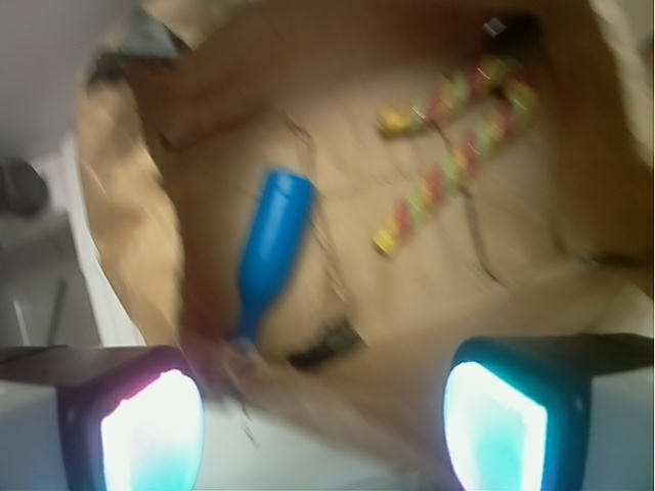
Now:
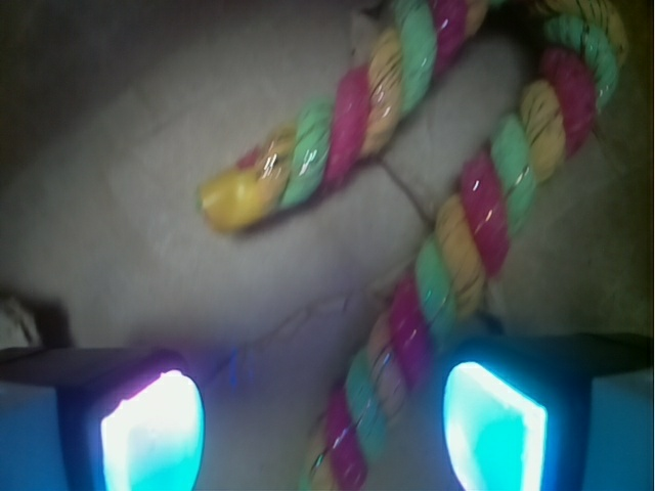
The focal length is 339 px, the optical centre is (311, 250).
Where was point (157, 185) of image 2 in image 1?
[367, 117]
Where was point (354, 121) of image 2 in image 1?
[439, 115]
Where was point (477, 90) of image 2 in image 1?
[487, 119]
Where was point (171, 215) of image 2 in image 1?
[368, 128]
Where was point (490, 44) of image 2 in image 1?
[497, 105]
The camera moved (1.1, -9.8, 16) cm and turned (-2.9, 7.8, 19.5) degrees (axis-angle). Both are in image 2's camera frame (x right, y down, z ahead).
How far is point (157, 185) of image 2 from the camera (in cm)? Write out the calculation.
Same point in image 1: (367, 117)
Lens distortion: small
With the camera's turn undone = (367, 117) rotated by (2.9, -7.8, -19.5) degrees = (271, 94)
Parallax in x = 271 − 157 = 114 px
Pixels from centre = 271 − 311 = -40 px
Depth = (focal length × move right − pixels from centre × move ahead) / parallax = (339 × 1.1 − (-40) × 16) / 114 = (372.9 − (-640)) / 114 = 1012.9 / 114 = 8.9 cm
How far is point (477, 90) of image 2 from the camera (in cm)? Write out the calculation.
Same point in image 1: (487, 119)
Lens distortion: too large to triangulate
Depth by eye ≈ 8.8 cm
